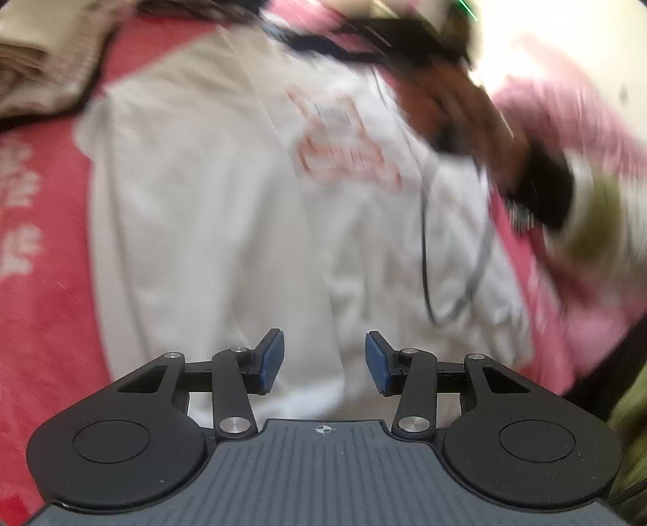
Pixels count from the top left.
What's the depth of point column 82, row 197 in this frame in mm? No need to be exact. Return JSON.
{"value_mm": 164}
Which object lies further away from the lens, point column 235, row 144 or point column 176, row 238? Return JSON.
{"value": "point column 235, row 144"}
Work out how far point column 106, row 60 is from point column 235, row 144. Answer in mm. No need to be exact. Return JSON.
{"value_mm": 233}
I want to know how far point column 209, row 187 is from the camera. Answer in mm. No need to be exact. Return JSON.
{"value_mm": 216}
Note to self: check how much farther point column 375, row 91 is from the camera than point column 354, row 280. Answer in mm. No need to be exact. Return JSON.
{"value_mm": 217}
